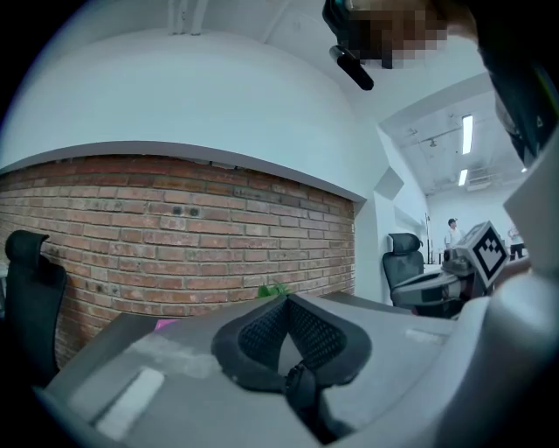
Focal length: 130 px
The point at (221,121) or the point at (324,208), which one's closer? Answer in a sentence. The nearer one is the point at (221,121).
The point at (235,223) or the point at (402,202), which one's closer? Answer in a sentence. The nearer one is the point at (235,223).
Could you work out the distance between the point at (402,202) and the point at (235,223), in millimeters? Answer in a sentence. I'd say 1957 mm.
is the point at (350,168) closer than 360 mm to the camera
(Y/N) N
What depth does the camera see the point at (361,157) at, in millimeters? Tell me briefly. Looks like 892 mm.
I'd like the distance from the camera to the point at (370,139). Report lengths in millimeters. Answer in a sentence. I'd say 802 mm.
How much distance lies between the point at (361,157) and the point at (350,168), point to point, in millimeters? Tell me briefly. Approximately 239 mm.
